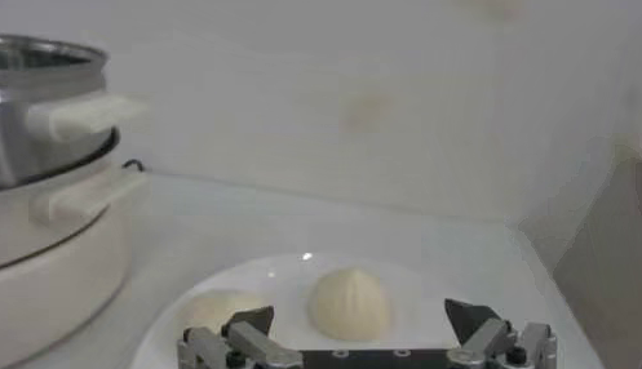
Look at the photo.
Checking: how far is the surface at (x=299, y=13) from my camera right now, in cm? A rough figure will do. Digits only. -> 60
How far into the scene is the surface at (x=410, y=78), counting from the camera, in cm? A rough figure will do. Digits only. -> 60
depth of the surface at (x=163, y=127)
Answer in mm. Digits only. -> 676
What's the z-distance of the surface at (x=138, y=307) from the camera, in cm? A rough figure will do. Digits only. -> 43
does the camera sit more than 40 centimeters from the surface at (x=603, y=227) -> yes
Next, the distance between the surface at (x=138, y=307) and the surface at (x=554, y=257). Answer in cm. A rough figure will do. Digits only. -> 61
